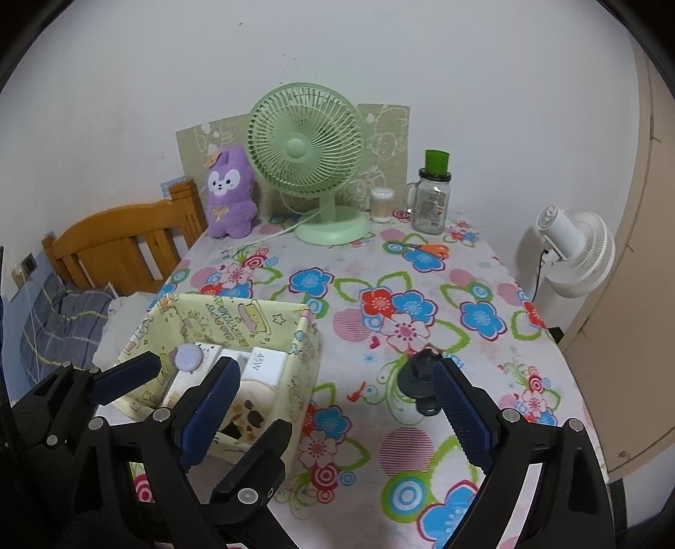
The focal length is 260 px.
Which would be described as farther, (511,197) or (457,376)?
(511,197)

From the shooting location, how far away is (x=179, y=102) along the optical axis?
0.445 metres

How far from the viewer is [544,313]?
96.1cm

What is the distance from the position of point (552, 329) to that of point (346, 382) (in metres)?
1.406

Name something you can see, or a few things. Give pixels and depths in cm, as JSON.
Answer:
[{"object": "box", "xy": [304, 380], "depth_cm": 23.4}]

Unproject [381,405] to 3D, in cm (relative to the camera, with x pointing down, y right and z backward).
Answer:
(12.9, 5.2, -26.7)

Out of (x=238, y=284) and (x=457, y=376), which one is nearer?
(x=457, y=376)

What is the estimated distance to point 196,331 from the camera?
0.306 meters

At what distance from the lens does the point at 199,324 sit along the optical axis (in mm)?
295

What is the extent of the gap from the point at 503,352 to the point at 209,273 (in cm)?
53.3

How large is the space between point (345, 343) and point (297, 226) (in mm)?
333

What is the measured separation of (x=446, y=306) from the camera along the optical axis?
377 millimetres

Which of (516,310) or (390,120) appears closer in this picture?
(516,310)

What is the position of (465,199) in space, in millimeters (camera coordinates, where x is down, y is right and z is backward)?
(-254, 367, -637)

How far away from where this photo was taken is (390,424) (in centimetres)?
24.7

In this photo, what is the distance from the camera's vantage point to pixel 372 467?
21.2 cm

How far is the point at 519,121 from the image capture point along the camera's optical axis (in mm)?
465

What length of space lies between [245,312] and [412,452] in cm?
23.2
